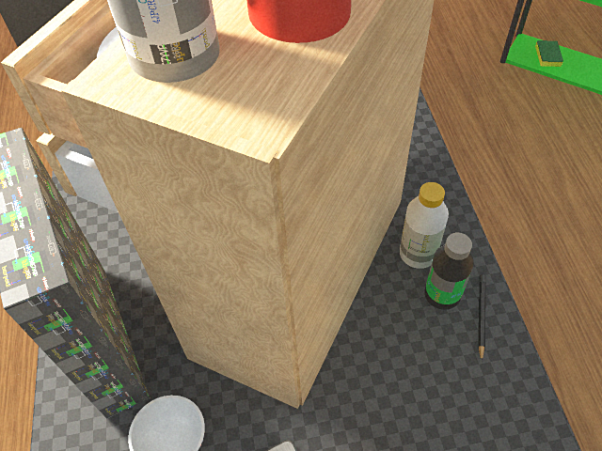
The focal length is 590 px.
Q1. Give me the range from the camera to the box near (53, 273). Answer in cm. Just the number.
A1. 49.7

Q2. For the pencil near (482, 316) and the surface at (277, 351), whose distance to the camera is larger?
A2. pencil near (482, 316)

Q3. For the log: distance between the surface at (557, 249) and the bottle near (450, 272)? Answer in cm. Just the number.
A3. 108.9

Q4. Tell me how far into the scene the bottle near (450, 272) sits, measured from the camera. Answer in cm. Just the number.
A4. 69.8

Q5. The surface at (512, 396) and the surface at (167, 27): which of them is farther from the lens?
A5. surface at (512, 396)

